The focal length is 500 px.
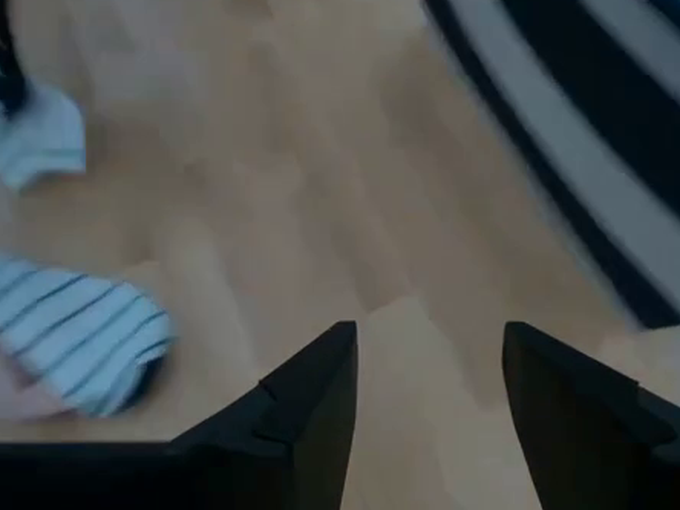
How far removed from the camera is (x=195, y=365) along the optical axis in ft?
1.190

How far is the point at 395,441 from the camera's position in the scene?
0.341 m

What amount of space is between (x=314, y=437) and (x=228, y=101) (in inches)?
16.20

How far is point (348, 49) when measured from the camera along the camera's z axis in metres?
0.455

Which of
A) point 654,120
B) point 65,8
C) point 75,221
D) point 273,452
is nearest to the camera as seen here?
point 273,452

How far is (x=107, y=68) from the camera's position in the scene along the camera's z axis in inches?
17.72

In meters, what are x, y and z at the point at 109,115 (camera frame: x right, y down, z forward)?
(-0.191, -0.117, 0.434)

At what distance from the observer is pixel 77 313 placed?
1.157 feet

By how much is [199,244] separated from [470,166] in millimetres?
229

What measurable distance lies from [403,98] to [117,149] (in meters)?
0.243

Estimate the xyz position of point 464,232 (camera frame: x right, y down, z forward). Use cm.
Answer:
(10.1, -1.8, 39.3)

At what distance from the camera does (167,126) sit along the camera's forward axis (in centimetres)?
42.9

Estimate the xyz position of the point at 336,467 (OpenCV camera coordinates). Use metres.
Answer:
(0.000, 0.035, 0.082)

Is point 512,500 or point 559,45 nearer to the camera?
point 559,45

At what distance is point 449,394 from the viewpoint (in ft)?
1.152

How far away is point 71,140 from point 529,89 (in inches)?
13.32

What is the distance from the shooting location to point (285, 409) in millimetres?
67

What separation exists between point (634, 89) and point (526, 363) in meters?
0.191

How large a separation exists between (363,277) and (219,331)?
11.2cm

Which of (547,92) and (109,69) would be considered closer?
(547,92)

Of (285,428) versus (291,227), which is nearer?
(285,428)

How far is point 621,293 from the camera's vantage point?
348 millimetres

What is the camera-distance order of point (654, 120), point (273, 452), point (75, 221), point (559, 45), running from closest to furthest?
point (273, 452)
point (654, 120)
point (559, 45)
point (75, 221)
